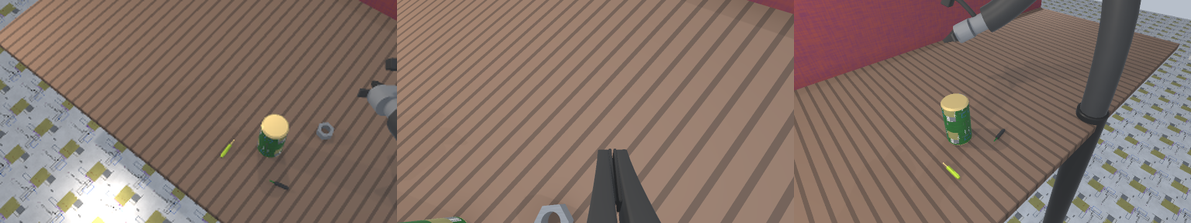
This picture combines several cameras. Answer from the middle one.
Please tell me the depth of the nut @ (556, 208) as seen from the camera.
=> About 227 millimetres from the camera.
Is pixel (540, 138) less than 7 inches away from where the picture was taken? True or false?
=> false
